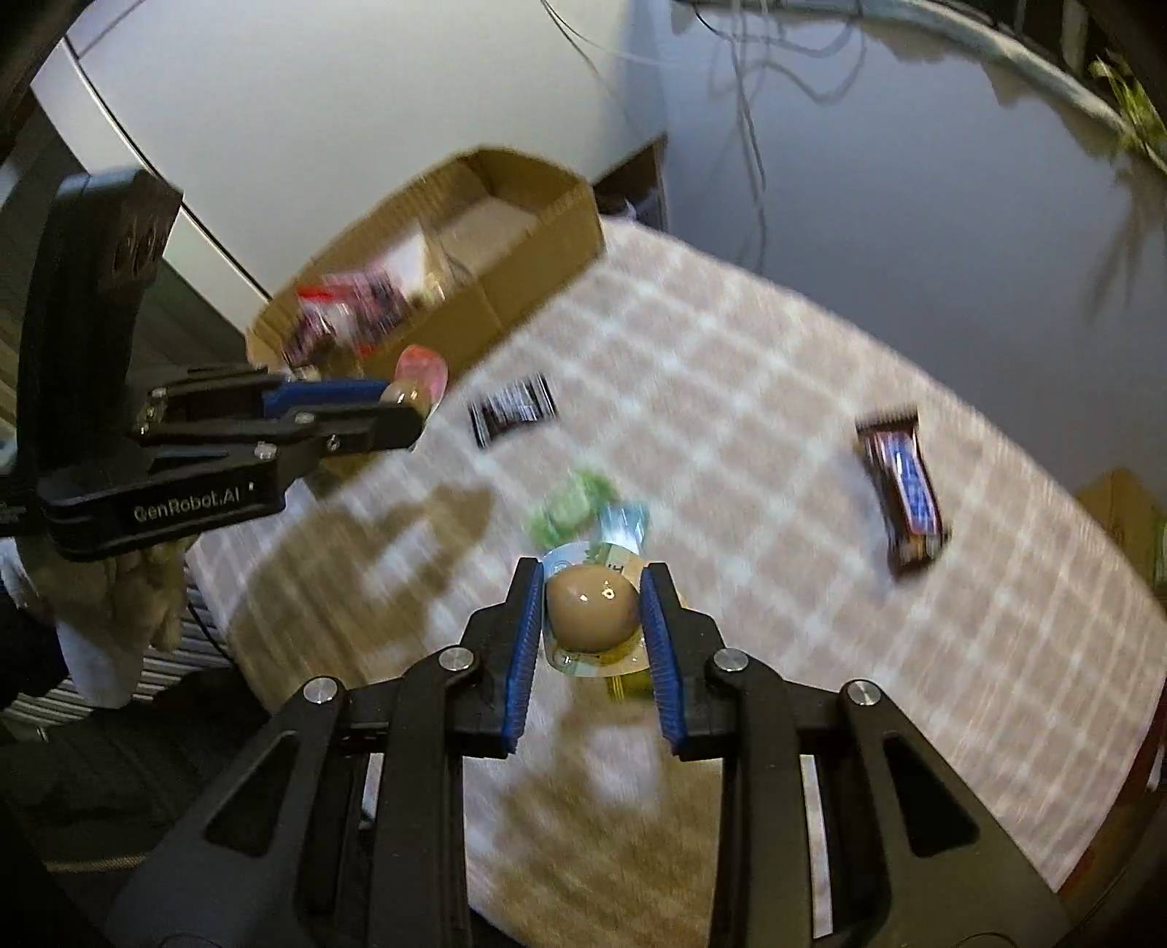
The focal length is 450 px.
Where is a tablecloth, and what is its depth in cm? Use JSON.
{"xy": [766, 409], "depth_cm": 23.2}
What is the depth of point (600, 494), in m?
0.231
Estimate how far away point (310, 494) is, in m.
0.273
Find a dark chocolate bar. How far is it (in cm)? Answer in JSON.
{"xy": [903, 489], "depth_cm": 18.0}
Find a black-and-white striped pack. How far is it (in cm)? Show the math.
Pixel: (510, 410)
Edge pixels: (471, 427), (551, 392)
Size in pixels = sqrt((551 - 471)^2 + (427 - 392)^2) = 87 px
True size ≈ 5.2 cm
Distance from the camera = focal length * true size / size in pixels = 450 * 5.2 / 87 = 26.9 cm
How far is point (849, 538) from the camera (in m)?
0.195
